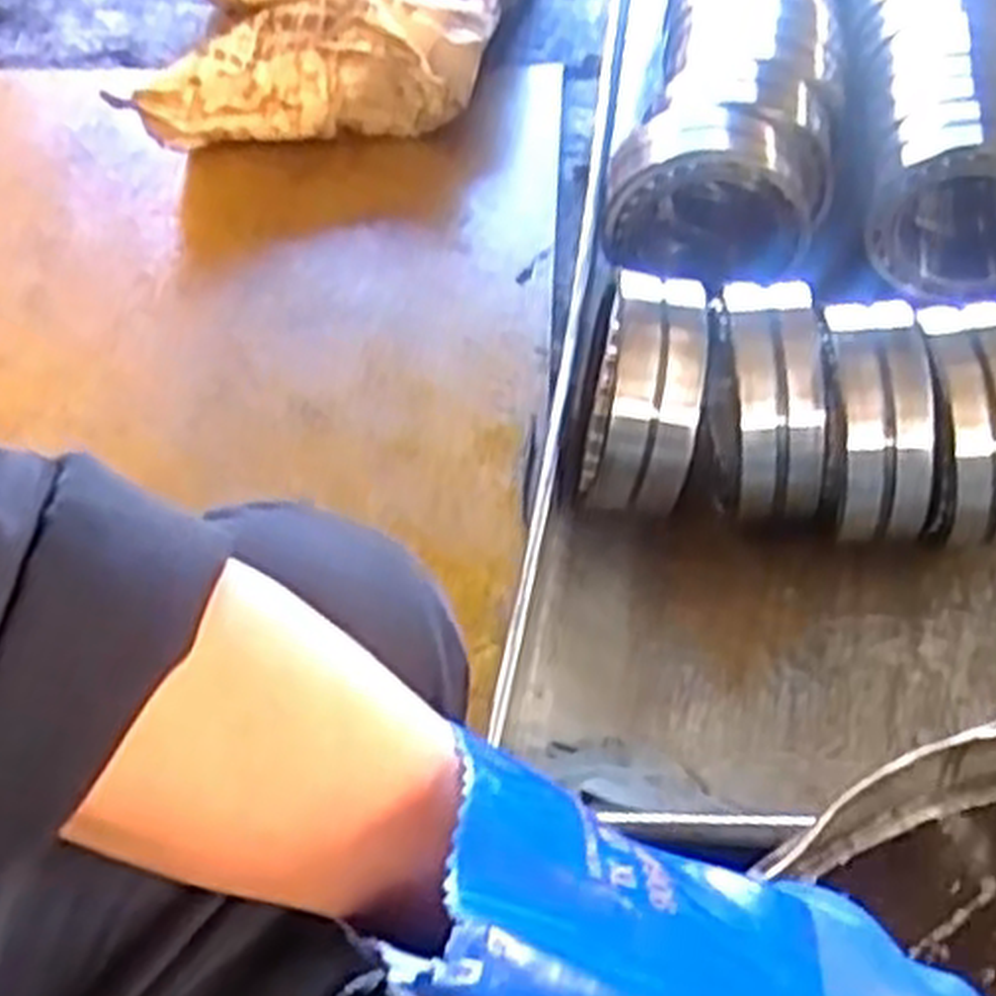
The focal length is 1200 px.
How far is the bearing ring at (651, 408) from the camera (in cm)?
80.9
